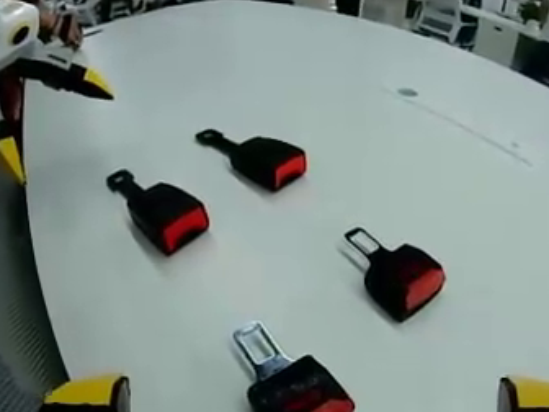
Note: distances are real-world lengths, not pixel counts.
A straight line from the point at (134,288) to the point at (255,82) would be 469 millimeters long.
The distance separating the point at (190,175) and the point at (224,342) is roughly 216 millimeters.
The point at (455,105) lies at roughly 598 millimeters from the camera.
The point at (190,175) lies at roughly 392 millimeters from the camera.
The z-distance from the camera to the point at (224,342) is 232 millimeters.
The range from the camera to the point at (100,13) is 3423 millimeters.
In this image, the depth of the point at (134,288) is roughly 267 millimeters.
